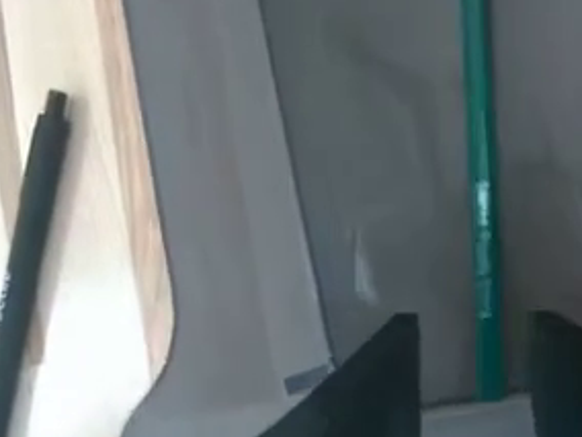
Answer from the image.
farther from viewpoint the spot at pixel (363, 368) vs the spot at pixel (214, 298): the spot at pixel (214, 298)
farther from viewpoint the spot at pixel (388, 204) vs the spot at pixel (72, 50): the spot at pixel (72, 50)
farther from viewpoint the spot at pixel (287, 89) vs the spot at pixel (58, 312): the spot at pixel (58, 312)
